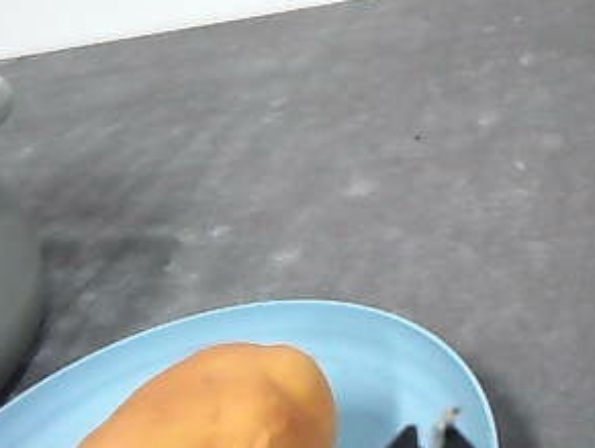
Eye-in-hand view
What's the z-distance of the surface at <581, 399> from the camera?
(A) 96 mm
(B) 526 mm
(C) 169 mm
(D) 298 mm
Answer: (D)
Of the surface at <170, 387> and the surface at <426, 291>, which lies nearer to the camera?
(A) the surface at <426, 291>
(B) the surface at <170, 387>
Answer: (B)
Checking: how far is the surface at <90, 129> from my camera right now?
(A) 1866 mm
(B) 1116 mm
(C) 667 mm
(D) 3121 mm
Answer: (C)
Is the surface at <493, 56> at a shallower depth than the surface at <70, 9>?
(A) Yes
(B) No
Answer: (A)
Please tell me the depth of the surface at <50, 154> as seen from the camera.
(A) 2082 mm
(B) 649 mm
(C) 1162 mm
(D) 362 mm
Answer: (B)
Could you work out the distance between the surface at <70, 9> and the surface at <90, 129>?
(A) 237 mm
(B) 356 mm
Answer: (A)
